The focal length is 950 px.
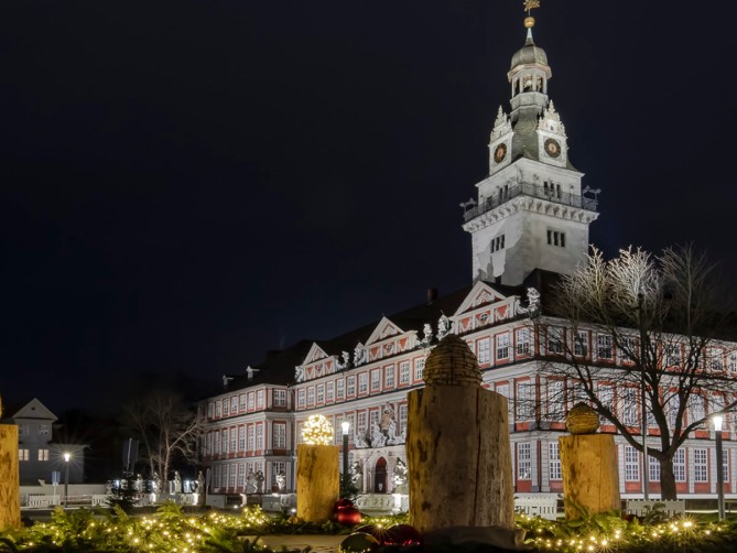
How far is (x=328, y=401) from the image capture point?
251ft

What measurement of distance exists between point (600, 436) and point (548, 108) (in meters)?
62.2

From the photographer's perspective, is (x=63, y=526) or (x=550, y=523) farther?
(x=550, y=523)

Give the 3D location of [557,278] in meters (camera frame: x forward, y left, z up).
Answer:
(59.25, -11.91, -0.10)

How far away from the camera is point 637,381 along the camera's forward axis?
39.3 m

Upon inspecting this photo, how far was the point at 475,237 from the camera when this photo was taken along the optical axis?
76.8 metres

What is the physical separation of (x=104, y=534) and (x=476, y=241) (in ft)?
216

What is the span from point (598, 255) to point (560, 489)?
1614 centimetres

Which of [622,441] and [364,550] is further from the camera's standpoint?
[622,441]

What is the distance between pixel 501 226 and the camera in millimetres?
72996

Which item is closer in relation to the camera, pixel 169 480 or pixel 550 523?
pixel 550 523

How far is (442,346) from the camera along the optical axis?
42.4ft

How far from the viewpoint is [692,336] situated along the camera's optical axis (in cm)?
3559

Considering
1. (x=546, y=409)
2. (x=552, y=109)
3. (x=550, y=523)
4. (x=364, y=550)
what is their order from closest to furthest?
(x=364, y=550) < (x=550, y=523) < (x=546, y=409) < (x=552, y=109)

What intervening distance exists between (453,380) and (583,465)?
510 centimetres

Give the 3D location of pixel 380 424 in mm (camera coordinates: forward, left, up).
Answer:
(65645, -850, -10283)

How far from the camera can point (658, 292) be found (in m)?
37.6

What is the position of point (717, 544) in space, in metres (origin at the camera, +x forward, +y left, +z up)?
(13.75, -5.13, -3.94)

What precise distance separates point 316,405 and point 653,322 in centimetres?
4431

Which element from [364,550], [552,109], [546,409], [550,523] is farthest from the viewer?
[552,109]

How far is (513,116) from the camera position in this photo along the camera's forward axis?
75.9 metres

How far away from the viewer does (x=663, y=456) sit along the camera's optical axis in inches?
1362

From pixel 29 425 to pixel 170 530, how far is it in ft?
228
